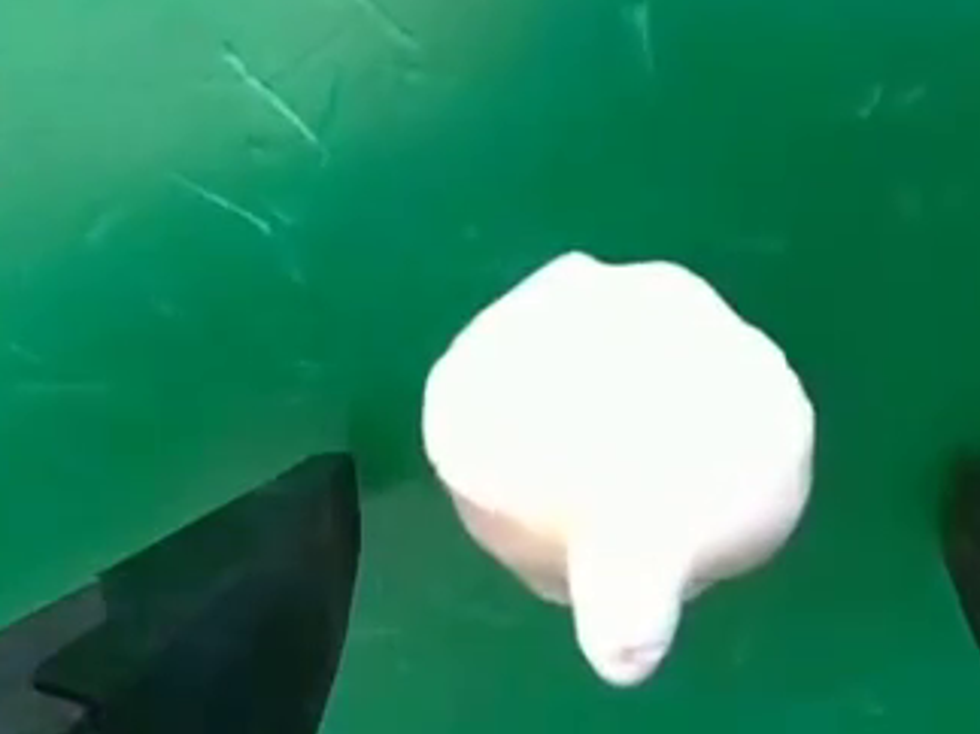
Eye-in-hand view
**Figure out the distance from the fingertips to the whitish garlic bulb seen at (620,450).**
Approximately 0.027 meters

